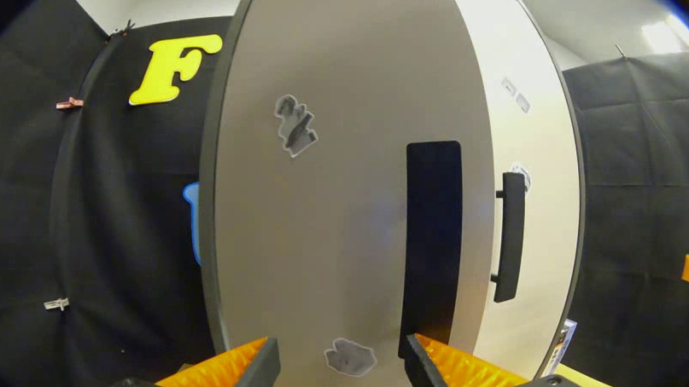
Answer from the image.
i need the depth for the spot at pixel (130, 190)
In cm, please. 60.0 centimeters
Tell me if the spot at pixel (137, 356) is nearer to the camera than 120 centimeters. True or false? true
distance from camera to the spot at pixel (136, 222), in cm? 60.0 centimeters
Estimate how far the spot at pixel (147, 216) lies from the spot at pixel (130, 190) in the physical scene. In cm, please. 10.4 centimeters
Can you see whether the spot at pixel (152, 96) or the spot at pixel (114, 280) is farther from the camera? the spot at pixel (152, 96)
